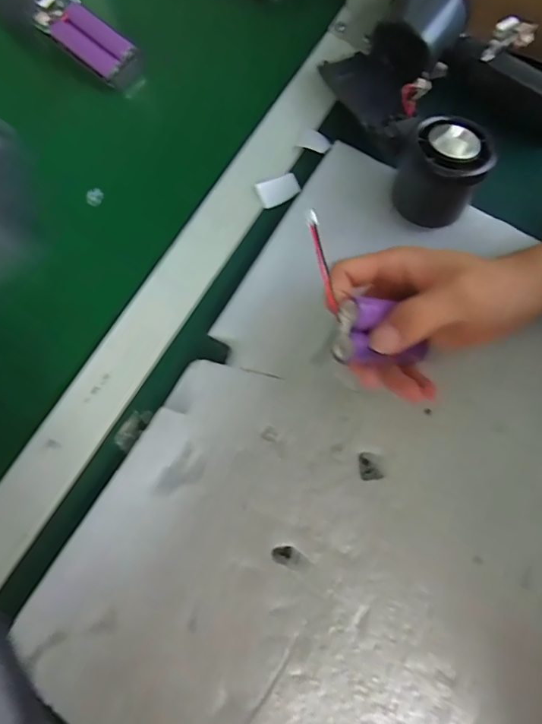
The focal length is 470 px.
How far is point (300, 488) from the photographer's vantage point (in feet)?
1.030

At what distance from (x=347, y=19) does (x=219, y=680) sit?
1.569 ft

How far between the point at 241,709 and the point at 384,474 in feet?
0.499

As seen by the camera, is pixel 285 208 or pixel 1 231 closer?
pixel 285 208

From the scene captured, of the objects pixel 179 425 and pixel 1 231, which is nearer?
pixel 179 425

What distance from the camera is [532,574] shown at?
11.45 inches

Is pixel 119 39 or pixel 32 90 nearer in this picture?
pixel 119 39

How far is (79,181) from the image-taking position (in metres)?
0.573

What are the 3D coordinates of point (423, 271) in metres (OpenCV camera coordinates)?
(0.087, -0.052, 0.262)

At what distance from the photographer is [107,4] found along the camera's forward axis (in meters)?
0.588

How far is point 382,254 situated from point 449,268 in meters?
0.038

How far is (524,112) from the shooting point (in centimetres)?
31.7

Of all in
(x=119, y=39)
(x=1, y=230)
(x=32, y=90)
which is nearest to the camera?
(x=119, y=39)

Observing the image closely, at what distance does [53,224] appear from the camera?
591 millimetres

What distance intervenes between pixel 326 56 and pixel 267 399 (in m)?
0.284

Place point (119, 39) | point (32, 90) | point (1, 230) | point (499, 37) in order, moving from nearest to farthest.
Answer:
point (499, 37) < point (119, 39) < point (32, 90) < point (1, 230)

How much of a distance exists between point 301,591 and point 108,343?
203 mm

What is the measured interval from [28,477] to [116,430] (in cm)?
6.3

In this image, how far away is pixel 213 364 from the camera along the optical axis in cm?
32.5

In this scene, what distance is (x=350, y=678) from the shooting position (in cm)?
29.6

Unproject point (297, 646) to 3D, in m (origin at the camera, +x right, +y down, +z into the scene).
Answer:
(0.016, 0.162, 0.302)

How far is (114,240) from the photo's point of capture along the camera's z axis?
61.8cm

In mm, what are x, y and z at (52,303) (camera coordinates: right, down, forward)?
(-288, -80, 625)
